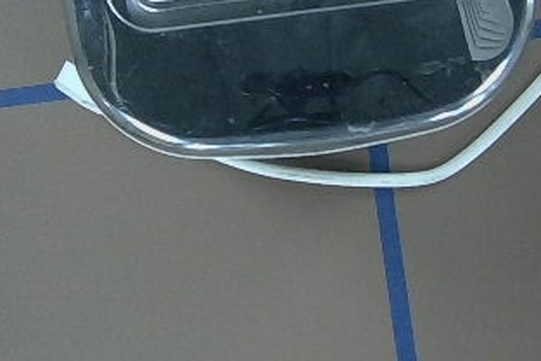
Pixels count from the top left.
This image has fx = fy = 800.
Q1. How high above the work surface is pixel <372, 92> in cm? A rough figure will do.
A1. About 18 centimeters

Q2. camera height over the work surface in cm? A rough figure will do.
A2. About 44 centimeters

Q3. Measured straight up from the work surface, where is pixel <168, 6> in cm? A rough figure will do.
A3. About 18 centimeters

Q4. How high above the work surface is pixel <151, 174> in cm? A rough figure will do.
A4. About 0 centimeters

